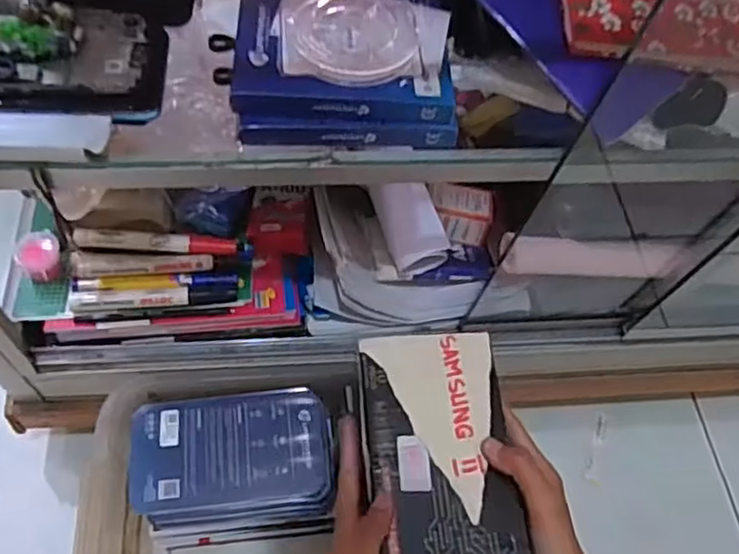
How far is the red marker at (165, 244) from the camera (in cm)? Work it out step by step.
Opposite edges: (72, 237), (238, 246)
Actual size across the line of sight ≈ 15.3 cm
Size in the image = sqrt((238 - 72)^2 + (246 - 237)^2) = 166 px
Focal length ≈ 660 px
Depth = focal length * actual size / size in the image = 660 * 15.3 / 166 = 60.8 cm
